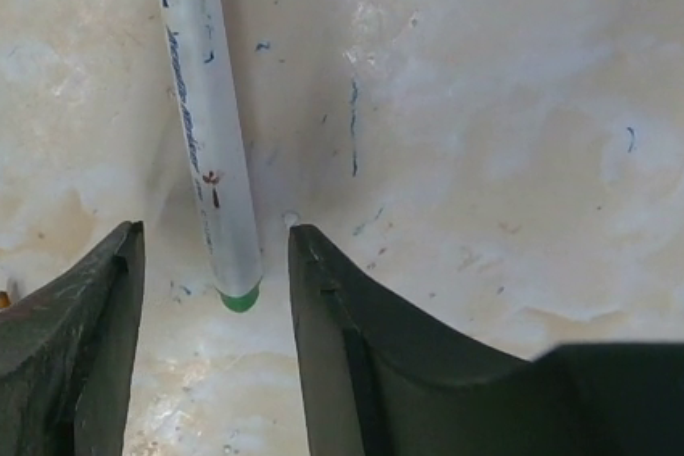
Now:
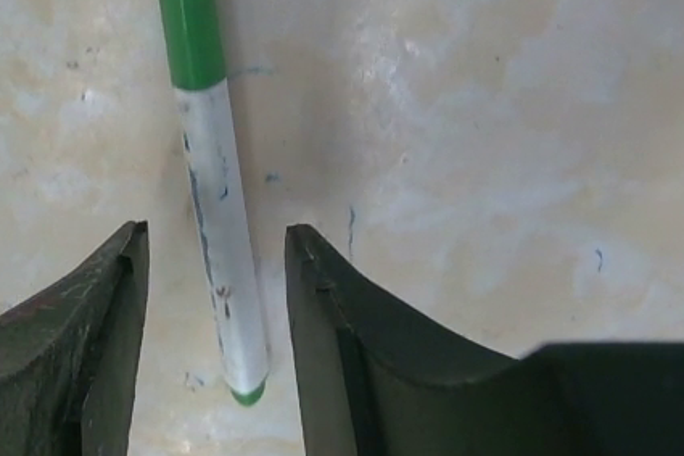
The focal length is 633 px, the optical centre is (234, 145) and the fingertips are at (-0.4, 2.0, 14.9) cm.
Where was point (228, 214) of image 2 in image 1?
[214, 83]
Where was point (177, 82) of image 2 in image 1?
out of view
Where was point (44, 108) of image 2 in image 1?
out of view
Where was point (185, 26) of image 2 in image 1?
out of view
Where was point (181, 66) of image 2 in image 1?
out of view
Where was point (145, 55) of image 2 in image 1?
out of view
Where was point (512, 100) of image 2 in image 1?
out of view
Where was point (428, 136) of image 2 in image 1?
out of view
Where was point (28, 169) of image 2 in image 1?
out of view
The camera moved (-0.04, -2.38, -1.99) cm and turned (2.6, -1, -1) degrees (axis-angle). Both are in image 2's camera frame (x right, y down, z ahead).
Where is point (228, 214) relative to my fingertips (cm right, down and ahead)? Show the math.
Match in image 1: (214, 83)
Lens distortion: small
Without the rotation = (214, 83) rotated by (-2.6, 1, 1) degrees = (226, 112)
Disparity in y = 112 - 214 = -102 px
Pixels from centre = 112 - 145 = -33 px
Depth = (focal length * move down - pixels from centre * move ahead) / disparity = (633 * (-2.38) - (-33) * (-1.99)) / (-102) = (-1506.54 - 65.67) / (-102) = -1572.21 / (-102) = 15.4 cm
Right of the camera = (x - centre x) * depth / focal length = (228 - 234) * 15.4 / 633 = -0.1 cm
Down from the camera = (y - centre y) * depth / focal length = (214 - 145) * 15.4 / 633 = 1.7 cm
Offset = (right, down, depth) - fingertips = (-0.1, 1.7, 15.4) - (-0.4, 2.0, 14.9) = (0.3, -0.3, 0.5) cm
Between the fingers? maybe
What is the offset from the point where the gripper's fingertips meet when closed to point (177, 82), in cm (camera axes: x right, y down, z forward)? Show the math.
Match in image 1: out of view, so can't triangulate
Depth by eye ~ 14.7 cm
Right of the camera = (x - centre x) * depth / focal length = (177 - 234) * 14.7 / 633 = -1.3 cm
Down from the camera = (y - centre y) * depth / focal length = (82 - 145) * 14.7 / 633 = -1.5 cm
Offset = (right, down, depth) - fingertips = (-1.3, -1.5, 14.7) - (-0.4, 2.0, 14.9) = (-0.9, -3.5, -0.2) cm
Between the fingers? no
